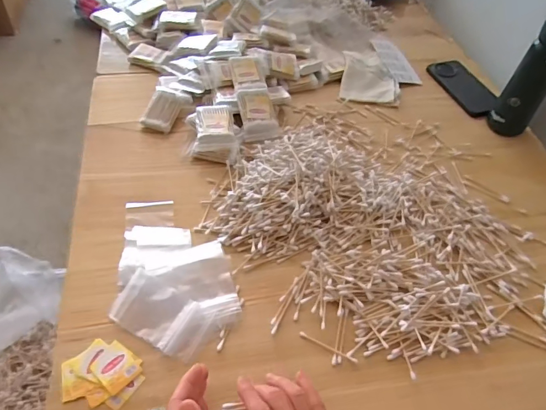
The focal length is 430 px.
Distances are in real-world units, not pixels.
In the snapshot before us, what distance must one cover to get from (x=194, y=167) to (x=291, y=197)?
190 mm

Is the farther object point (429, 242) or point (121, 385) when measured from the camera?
point (429, 242)

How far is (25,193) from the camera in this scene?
53.04 inches

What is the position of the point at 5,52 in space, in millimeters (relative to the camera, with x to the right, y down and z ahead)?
(-1162, -664, 1828)

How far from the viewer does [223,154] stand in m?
0.66

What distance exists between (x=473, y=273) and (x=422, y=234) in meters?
0.08

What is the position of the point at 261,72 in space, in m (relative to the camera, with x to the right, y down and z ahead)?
(-0.019, -0.225, 0.730)

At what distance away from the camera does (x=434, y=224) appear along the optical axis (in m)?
0.59

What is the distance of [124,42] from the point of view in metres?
0.84

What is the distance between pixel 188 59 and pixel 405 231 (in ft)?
1.53

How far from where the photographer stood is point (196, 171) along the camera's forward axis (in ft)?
2.21

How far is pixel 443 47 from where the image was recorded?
0.88 m

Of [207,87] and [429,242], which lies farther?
[207,87]

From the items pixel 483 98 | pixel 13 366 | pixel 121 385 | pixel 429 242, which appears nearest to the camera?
pixel 121 385

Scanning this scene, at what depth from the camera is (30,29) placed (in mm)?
1912

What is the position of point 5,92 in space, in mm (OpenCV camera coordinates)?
(-1027, -434, 1616)

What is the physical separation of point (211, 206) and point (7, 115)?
4.014ft

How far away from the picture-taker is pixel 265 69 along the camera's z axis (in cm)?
74.2

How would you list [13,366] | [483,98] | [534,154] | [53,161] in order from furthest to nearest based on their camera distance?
[53,161] > [13,366] > [483,98] > [534,154]

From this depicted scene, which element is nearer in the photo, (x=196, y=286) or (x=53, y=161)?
(x=196, y=286)

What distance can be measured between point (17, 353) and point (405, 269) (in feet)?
2.63

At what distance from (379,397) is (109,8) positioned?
2.995 ft

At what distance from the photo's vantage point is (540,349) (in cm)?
49.6
